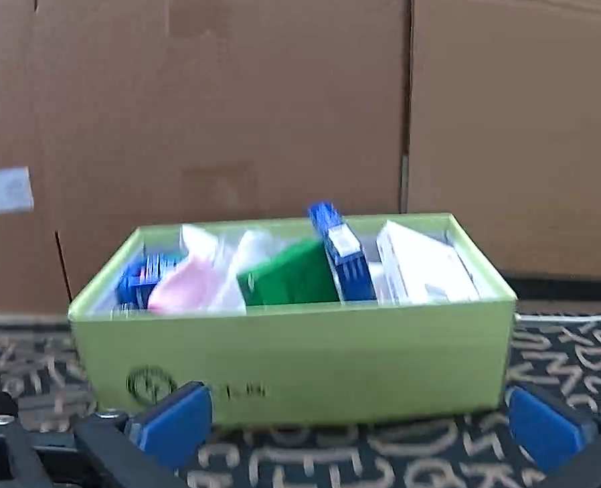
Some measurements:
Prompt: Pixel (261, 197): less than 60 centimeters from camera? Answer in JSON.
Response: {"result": true}

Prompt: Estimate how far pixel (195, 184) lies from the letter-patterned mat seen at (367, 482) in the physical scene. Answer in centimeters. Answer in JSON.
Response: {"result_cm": 29.2}

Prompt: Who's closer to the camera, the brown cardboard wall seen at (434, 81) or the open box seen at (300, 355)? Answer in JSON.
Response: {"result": "open box"}

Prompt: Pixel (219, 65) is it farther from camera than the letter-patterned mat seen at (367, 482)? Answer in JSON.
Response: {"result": true}

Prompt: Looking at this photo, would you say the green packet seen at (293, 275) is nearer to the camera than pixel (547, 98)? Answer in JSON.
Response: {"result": true}

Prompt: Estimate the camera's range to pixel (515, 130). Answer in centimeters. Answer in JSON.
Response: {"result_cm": 41.6}

